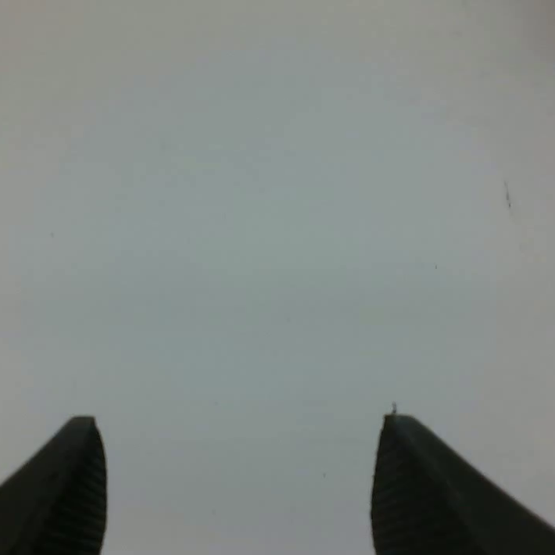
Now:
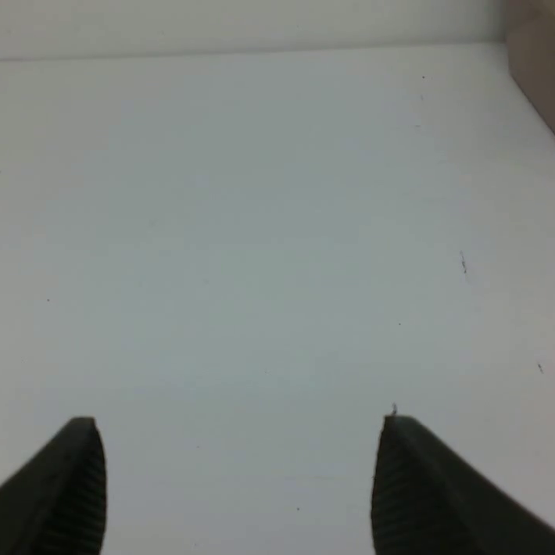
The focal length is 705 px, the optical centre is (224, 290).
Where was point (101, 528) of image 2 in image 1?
on the gripper
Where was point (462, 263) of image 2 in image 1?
[505, 188]
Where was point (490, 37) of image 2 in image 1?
out of view
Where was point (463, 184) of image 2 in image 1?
[511, 100]
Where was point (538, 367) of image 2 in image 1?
out of view
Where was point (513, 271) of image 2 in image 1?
out of view
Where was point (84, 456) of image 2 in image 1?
on the gripper
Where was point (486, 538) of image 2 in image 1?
on the gripper
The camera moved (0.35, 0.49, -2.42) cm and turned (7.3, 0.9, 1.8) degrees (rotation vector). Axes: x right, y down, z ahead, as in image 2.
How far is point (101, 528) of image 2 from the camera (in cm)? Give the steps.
In image 1: it moves with the camera, so can't triangulate
Estimated depth ≈ 11.2 cm
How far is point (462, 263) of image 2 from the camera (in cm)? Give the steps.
In image 1: (505, 188)
Lens distortion: small
Without the rotation = (505, 188) rotated by (-7.3, -0.9, -1.8) degrees = (487, 270)
Parallax in x = 487 − 462 = 25 px
Pixels from centre = 487 − 224 = 263 px
Depth = (focal length × move right − pixels from centre × move ahead) / parallax = (705 × 0.35 − 263 × (-2.42)) / 25 = (246.75 − (-636.46)) / 25 = 883.21 / 25 = 35.3 cm
